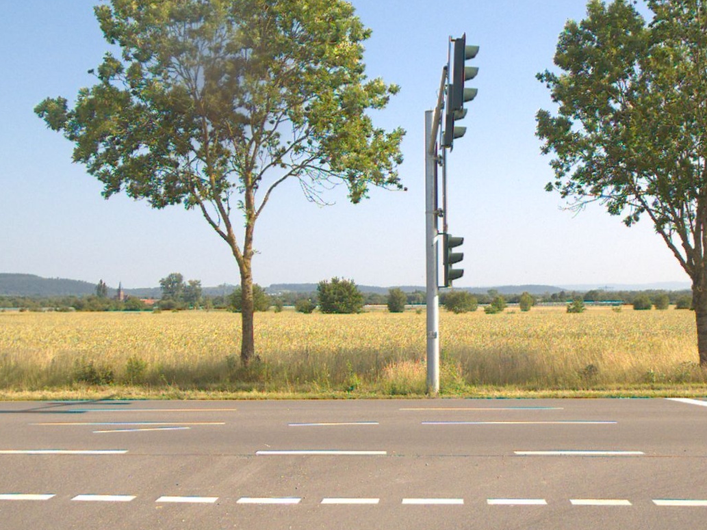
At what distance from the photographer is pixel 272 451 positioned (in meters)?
12.9

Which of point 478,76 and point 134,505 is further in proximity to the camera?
point 478,76

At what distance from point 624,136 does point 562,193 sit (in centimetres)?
387

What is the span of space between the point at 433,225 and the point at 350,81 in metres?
7.86

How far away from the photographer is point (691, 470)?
10847 millimetres

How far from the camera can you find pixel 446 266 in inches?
987

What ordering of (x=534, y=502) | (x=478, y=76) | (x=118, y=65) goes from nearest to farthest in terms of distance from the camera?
1. (x=534, y=502)
2. (x=478, y=76)
3. (x=118, y=65)

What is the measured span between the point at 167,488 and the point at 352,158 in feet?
80.7

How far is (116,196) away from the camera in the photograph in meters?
35.6

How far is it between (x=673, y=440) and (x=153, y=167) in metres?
25.8

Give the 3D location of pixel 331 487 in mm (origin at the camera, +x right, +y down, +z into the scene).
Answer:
(-195, 1910, 9884)

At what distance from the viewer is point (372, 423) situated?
54.4 feet

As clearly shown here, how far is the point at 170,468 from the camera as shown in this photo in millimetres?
11230

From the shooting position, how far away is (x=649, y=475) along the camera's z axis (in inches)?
416

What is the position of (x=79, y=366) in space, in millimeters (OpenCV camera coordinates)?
(-8179, 2907, 33498)

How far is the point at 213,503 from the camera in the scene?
905 cm

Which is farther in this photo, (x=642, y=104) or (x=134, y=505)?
(x=642, y=104)

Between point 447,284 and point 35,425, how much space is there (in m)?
10.7

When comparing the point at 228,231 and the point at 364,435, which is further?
the point at 228,231

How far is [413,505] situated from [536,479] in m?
1.91

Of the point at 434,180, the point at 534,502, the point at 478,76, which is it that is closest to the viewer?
the point at 534,502

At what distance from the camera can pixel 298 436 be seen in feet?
48.1

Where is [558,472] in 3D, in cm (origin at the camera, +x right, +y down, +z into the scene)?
(205, 198, 1089)
